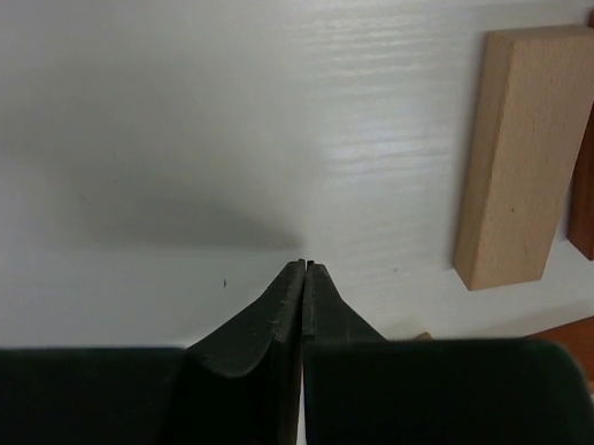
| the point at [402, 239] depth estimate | 164 mm |
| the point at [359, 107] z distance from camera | 134 mm |
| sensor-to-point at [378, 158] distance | 144 mm |
